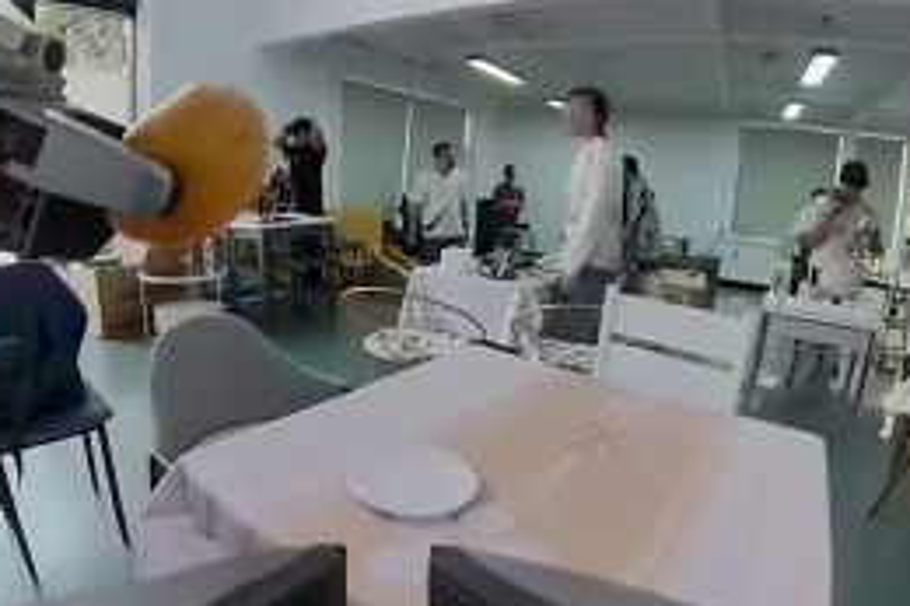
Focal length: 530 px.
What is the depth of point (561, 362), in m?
1.85
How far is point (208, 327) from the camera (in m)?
1.17
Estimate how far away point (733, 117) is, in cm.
573.7
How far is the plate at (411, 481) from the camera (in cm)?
63.4
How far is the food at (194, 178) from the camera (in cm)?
25.5
